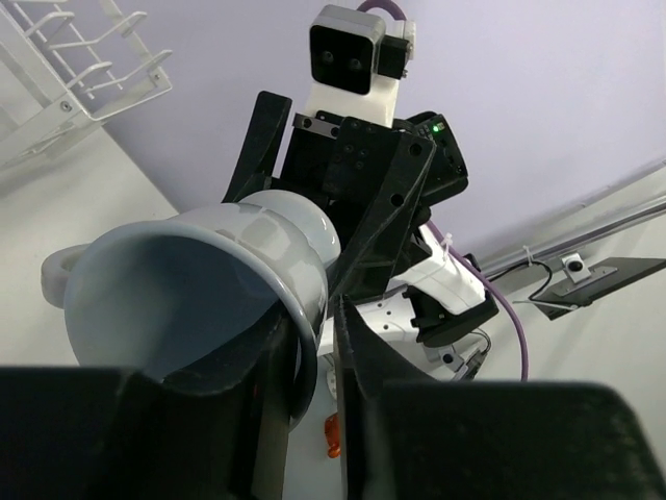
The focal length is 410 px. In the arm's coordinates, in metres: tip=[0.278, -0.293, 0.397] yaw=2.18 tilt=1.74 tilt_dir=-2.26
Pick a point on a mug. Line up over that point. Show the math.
Mug: at (158, 292)
Spot straight below the gripper: (315, 301)
Offset right in the image ≈ -0.029 m
Offset up in the image ≈ 0.013 m
Image right, in the arm's axes = (cos(yaw), sin(yaw)) = (cos(2.18), sin(2.18)) = (-0.572, 0.820)
Image up, in the arm's axes = (-sin(yaw), cos(yaw)) = (-0.820, -0.572)
Move = offset right · image right + offset up · image up = -0.029 · (-0.572, 0.820) + 0.013 · (-0.820, -0.572) = (0.006, -0.031) m
Goal = tip + move = (0.278, -0.293) + (0.006, -0.031) = (0.284, -0.324) m
Length of the move = √(0.006² + (-0.031)²) = 0.032 m
Lined up already (within 0.02 m)? 0.032 ≥ 0.02, so no
